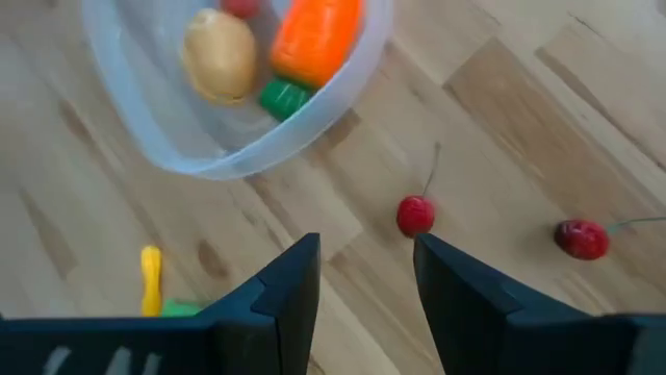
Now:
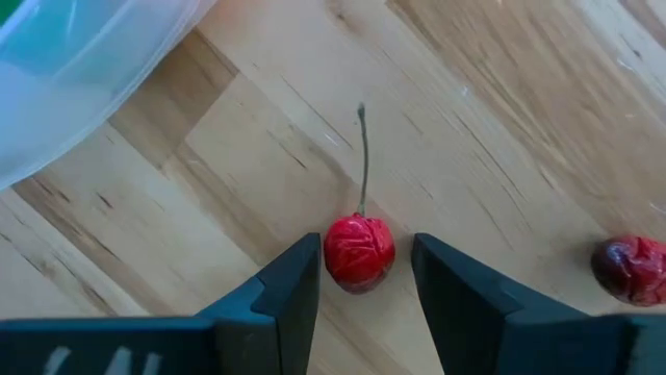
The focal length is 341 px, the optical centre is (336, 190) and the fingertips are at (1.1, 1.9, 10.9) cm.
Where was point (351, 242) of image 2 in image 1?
[413, 207]
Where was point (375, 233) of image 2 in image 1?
[426, 207]
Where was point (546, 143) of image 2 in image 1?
[530, 164]
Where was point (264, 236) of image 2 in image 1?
[365, 206]
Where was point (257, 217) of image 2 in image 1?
[362, 196]
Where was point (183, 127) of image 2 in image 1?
[328, 148]
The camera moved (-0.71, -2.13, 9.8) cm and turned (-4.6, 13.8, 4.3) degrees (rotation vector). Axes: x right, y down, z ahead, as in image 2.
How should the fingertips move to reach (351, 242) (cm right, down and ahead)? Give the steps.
Same point in image 1: (413, 207)
Lens distortion: small
Without the rotation = (413, 207) rotated by (4.6, -13.8, -4.3) degrees = (330, 177)
Disparity in y = 177 − 242 = -65 px
Pixels from centre = 177 − 190 = -13 px
Depth = (focal length × move down − pixels from centre × move ahead) ÷ disparity = (341 × (-2.13) − (-13) × 9.8) ÷ (-65) = (-726.33 − (-127.4)) ÷ (-65) = -598.93 ÷ (-65) = 9.2 cm
Right of the camera = (x − centre x) × depth ÷ focal length = (351 − 336) × 9.2 ÷ 341 = 0.4 cm
Down from the camera = (y − centre y) × depth ÷ focal length = (242 − 190) × 9.2 ÷ 341 = 1.4 cm
Offset = (right, down, depth) − fingertips = (0.4, 1.4, 9.2) − (1.1, 1.9, 10.9) = (-0.7, -0.5, -1.7) cm
Would closing now pinch that exact spot? maybe
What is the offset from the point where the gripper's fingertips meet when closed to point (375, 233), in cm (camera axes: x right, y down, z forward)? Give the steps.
Same point in image 1: (426, 207)
Lens distortion: small
Without the rotation = (426, 207) rotated by (4.6, -13.8, -4.3) degrees = (342, 176)
Disparity in y = 176 − 233 = -57 px
Pixels from centre = 176 − 190 = -14 px
Depth = (focal length × move down − pixels from centre × move ahead) ÷ disparity = (341 × (-2.13) − (-14) × 9.8) ÷ (-57) = (-726.33 − (-137.2)) ÷ (-57) = -589.13 ÷ (-57) = 10.3 cm
Right of the camera = (x − centre x) × depth ÷ focal length = (375 − 336) × 10.3 ÷ 341 = 1.2 cm
Down from the camera = (y − centre y) × depth ÷ focal length = (233 − 190) × 10.3 ÷ 341 = 1.3 cm
Offset = (right, down, depth) − fingertips = (1.2, 1.3, 10.3) − (1.1, 1.9, 10.9) = (0.1, -0.6, -0.6) cm
Would closing now pinch that exact spot? yes
